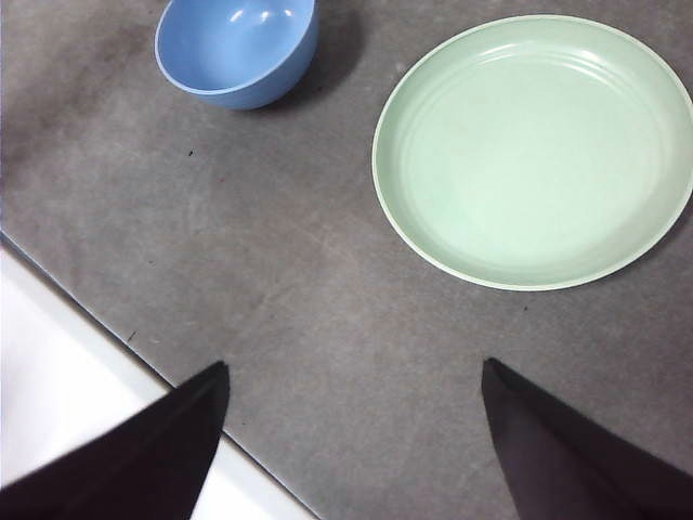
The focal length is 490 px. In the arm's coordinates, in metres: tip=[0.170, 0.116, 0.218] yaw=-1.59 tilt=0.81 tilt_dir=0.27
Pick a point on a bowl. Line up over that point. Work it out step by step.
Bowl: pixel (236, 49)
Spot straight below the gripper: (448, 428)
Offset right in the image ~ -0.160 m
Offset up in the image ~ 0.316 m
Image right, in the arm's axes = (cos(yaw), sin(yaw)) = (cos(-1.59), sin(-1.59)) = (-0.019, -1.000)
Image up, in the arm's axes = (-sin(yaw), cos(yaw)) = (1.000, -0.019)
Move = offset right * image right + offset up * image up = -0.160 * (-0.019, -1.000) + 0.316 * (1.000, -0.019) = (0.319, 0.154) m
Target = tip + move = (0.170, 0.116) + (0.319, 0.154) = (0.489, 0.270) m
Distance to move = sqrt(0.319**2 + 0.154**2) = 0.354 m
Lined up before the move (within 0.02 m)? 0.354 >= 0.02, so no
